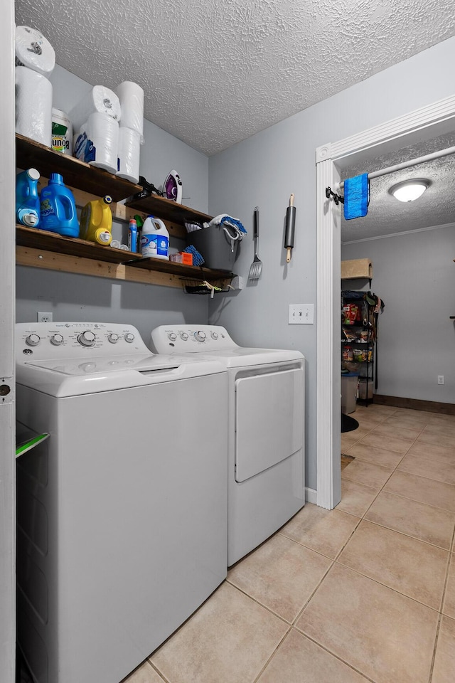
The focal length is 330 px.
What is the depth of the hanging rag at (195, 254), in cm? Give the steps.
Opposite edges: (187, 246), (202, 266)
Physical span ≈ 16.1 cm
Span in the image = √((202 − 187)² + (266 − 246)²) = 25 px
Depth = focal length × physical span ÷ span in the image = 330 × 16.1 ÷ 25 = 212.5 cm
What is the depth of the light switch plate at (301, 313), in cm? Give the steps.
Opposite edges: (288, 314), (314, 314)
Physical span ≈ 16.1 cm
Span in the image = 314 − 288 = 26 px
Depth = focal length × physical span ÷ span in the image = 330 × 16.1 ÷ 26 = 204.3 cm
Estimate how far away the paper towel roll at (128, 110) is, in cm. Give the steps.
Opposite edges: (123, 81), (141, 138)
Physical span ≈ 29.7 cm
Span in the image = √((141 − 123)² + (138 − 81)²) = 60 px
Depth = focal length × physical span ÷ span in the image = 330 × 29.7 ÷ 60 = 163.3 cm
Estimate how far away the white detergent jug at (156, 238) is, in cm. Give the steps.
Opposite edges: (154, 217), (154, 257)
Physical span ≈ 22.7 cm
Span in the image = 257 − 217 = 40 px
Depth = focal length × physical span ÷ span in the image = 330 × 22.7 ÷ 40 = 187.3 cm
